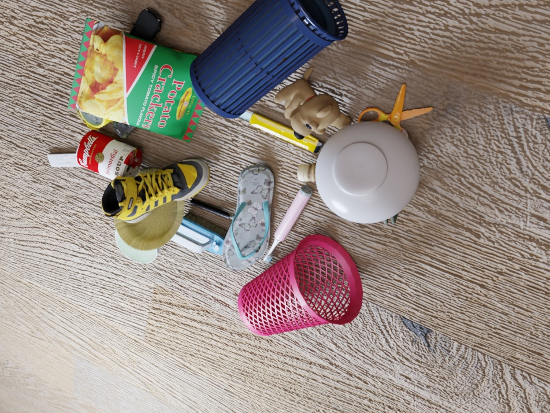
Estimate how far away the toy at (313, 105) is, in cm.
91.9
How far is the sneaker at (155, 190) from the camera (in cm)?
110.5
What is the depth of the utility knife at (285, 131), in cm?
100.3
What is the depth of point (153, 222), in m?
1.173
